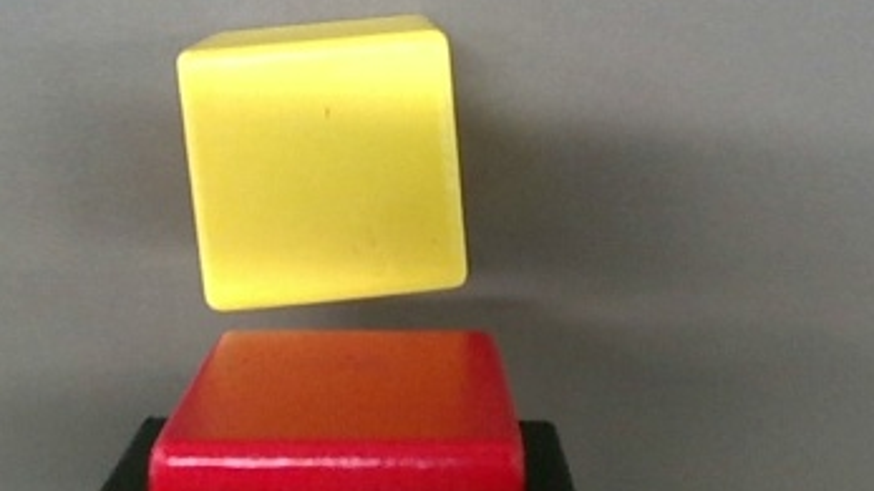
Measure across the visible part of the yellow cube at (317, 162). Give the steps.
Real size ≈ 4.9 cm
Edge pixels: (190, 175), (456, 148)
Size in pixels = √((456 - 190)² + (175 - 148)²) = 267 px
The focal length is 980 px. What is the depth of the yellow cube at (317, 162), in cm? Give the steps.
Distance from the camera = focal length × real size / size in pixels = 980 × 4.9 / 267 = 18.0 cm
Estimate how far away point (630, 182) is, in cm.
23.0
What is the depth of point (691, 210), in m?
0.232
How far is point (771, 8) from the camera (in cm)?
22.4
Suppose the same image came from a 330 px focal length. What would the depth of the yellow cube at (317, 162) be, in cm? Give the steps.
Distance from the camera = focal length × real size / size in pixels = 330 × 4.9 / 267 = 6.1 cm
